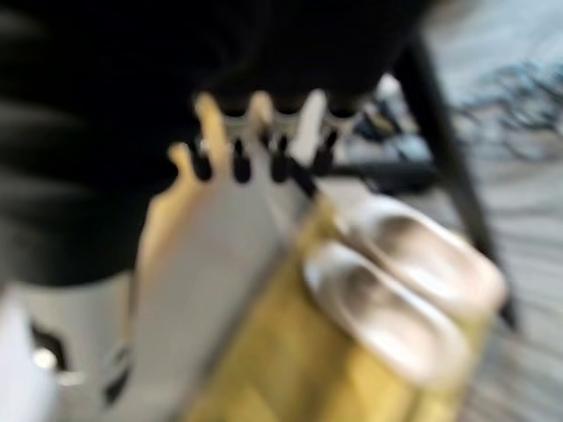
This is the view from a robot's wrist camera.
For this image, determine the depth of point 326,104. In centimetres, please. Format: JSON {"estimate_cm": 10.2}
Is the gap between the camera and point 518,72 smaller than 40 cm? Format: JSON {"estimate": false}
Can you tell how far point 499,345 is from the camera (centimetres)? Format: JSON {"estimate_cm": 51.4}
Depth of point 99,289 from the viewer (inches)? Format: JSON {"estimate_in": 2.6}
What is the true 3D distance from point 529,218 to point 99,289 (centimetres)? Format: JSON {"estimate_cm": 81.9}
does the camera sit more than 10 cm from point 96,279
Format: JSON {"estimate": false}
